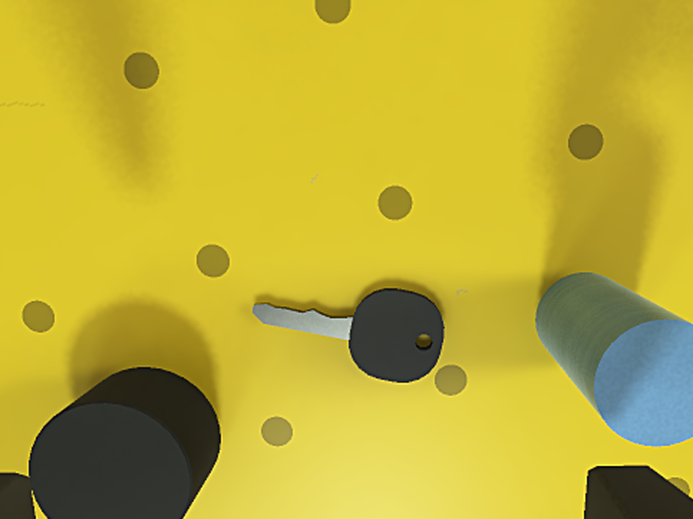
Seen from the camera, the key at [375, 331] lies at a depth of 5.6 inches.
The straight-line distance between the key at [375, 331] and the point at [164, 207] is 2.2 inches.
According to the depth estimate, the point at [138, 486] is 5.2 inches from the camera.
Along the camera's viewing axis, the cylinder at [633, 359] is 3.8 inches out.
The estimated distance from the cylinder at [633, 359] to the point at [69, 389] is 5.1 inches.
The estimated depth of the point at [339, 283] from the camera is 5.7 inches.
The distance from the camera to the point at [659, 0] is 5.1 inches.
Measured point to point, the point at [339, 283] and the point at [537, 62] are 2.6 inches apart.
